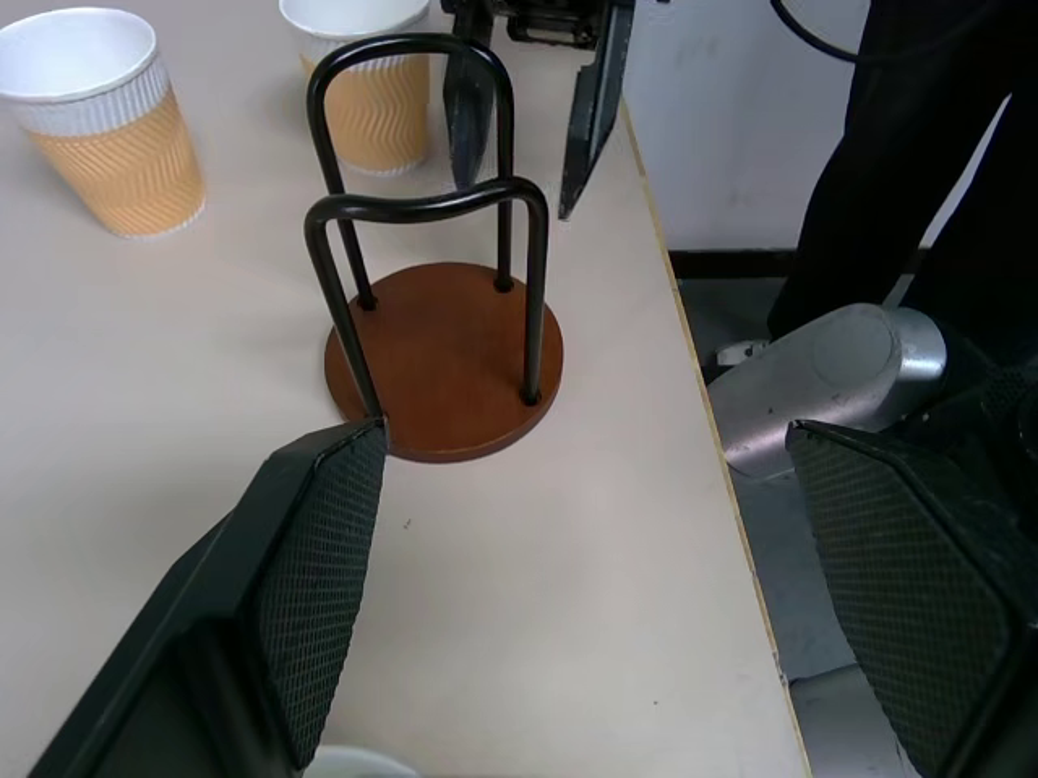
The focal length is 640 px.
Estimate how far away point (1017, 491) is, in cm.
34.0
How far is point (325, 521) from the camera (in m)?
0.077
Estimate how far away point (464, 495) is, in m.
0.258
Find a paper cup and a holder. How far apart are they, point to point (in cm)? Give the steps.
Paper cup: at (117, 98), depth ≈ 27.0 cm
Holder: at (445, 331), depth ≈ 29.0 cm
Difference in the image plane ≈ 17.1 cm
Depth difference = 29.0 - 27.0 = 2.0 cm
Total distance = √(difference in the image plane² + depth difference²) = √(17.1² + 2.0²) = 17.2 cm
